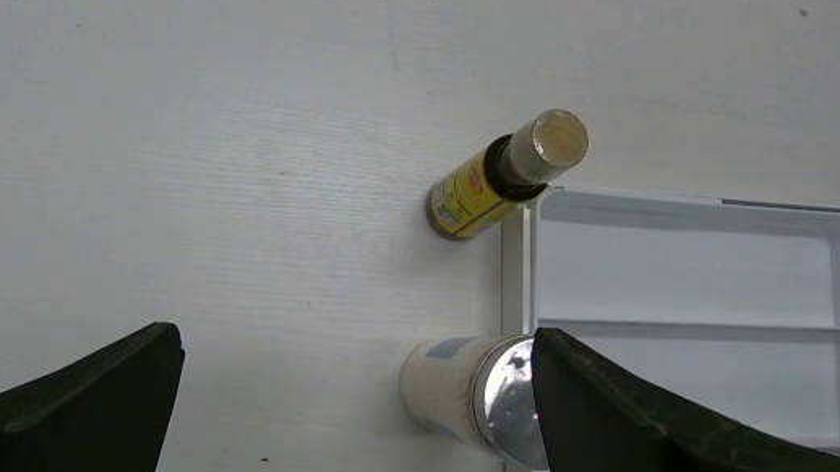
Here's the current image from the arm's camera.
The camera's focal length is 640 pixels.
Input: Would moving the gripper 0.4m in its pointing direction leave it still before the shallow white plastic tray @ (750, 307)? True or false?
Output: False.
Input: Give the lateral move that would center the gripper on the shallow white plastic tray. Round it.
Output: Right 0.28m.
